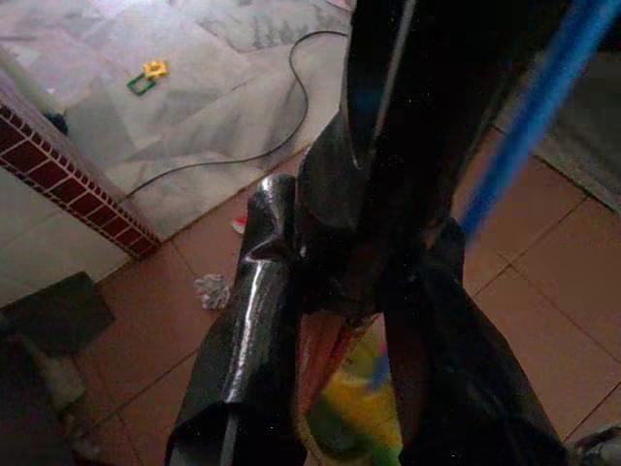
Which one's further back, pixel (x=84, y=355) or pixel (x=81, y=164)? My answer is pixel (x=84, y=355).
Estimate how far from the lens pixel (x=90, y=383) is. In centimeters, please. I'd say 85.7 centimeters.
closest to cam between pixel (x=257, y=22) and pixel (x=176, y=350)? Pixel (x=176, y=350) is the nearer one.
